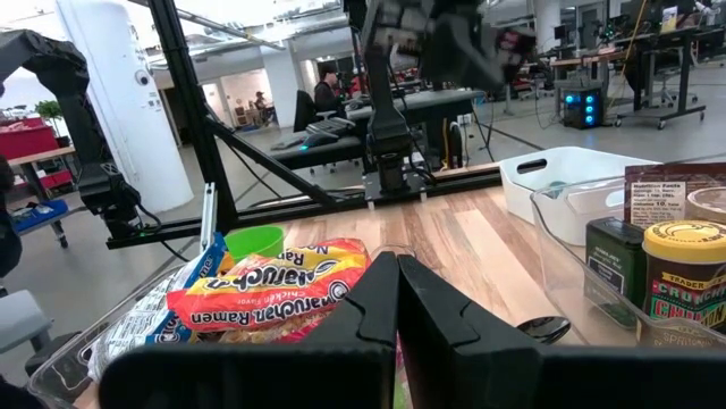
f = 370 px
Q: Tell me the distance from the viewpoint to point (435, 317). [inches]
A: about 2.6 inches
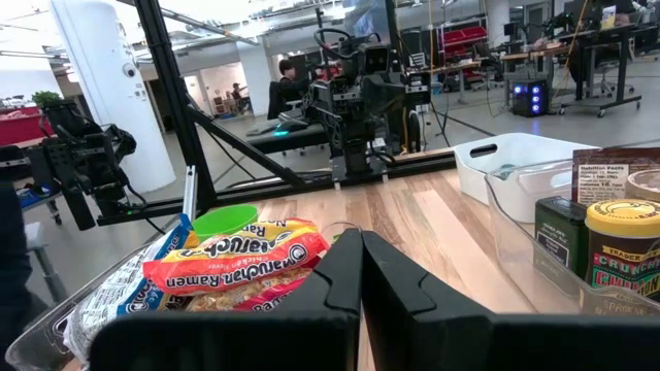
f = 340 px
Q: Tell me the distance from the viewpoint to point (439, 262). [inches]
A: about 16.8 inches
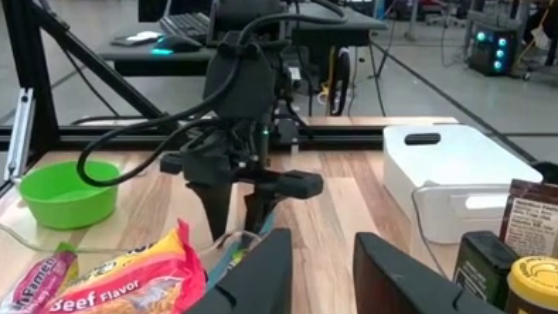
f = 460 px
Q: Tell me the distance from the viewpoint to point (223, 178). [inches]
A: about 17.0 inches
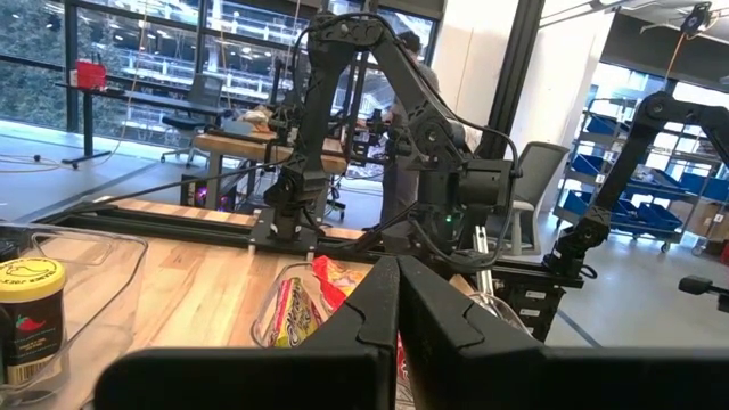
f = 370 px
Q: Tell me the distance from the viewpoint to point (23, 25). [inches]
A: about 150.2 inches
